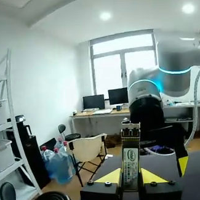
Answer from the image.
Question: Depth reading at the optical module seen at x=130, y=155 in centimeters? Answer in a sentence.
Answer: Seen from the camera, the optical module seen at x=130, y=155 lies at a depth of 10.8 cm.

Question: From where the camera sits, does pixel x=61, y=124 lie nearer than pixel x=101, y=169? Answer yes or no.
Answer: no

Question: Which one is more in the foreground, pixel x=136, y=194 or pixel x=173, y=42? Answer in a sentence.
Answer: Looking at pixel x=136, y=194 and pixel x=173, y=42, what sits nearer the lens is pixel x=173, y=42.

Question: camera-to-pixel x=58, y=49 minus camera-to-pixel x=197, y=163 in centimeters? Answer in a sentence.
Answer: Pixel x=58, y=49 sits deeper in the scene than pixel x=197, y=163, by 230.0 cm.

